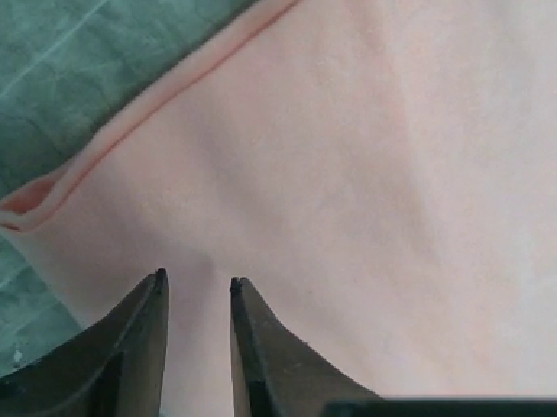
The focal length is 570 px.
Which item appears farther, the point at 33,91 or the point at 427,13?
the point at 427,13

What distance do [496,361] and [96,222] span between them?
228 millimetres

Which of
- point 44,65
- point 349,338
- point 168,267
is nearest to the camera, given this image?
point 44,65

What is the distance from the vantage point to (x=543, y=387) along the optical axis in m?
0.33

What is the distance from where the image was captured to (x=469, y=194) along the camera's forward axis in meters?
0.23

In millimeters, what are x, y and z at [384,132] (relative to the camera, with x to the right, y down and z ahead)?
(35, -25, 194)

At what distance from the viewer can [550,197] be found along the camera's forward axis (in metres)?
0.26

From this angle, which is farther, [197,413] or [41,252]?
[197,413]

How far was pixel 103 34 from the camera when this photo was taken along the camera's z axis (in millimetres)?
133

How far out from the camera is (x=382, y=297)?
226 mm

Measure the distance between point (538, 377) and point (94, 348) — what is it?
299 millimetres

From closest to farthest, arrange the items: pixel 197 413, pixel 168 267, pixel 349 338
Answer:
pixel 168 267 → pixel 197 413 → pixel 349 338

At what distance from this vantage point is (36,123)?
0.431 feet

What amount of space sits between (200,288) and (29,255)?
55 mm

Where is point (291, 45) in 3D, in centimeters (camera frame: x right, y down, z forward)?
(0.3, -4.6, 16.1)

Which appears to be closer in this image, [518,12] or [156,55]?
[156,55]

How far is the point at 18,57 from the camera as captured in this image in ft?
0.41

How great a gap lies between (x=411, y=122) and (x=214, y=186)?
0.251ft

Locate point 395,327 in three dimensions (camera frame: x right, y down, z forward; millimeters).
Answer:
(48, 49, 238)

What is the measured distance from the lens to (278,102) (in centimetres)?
16.5

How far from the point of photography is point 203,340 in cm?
18.4

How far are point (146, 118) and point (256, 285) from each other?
71 millimetres
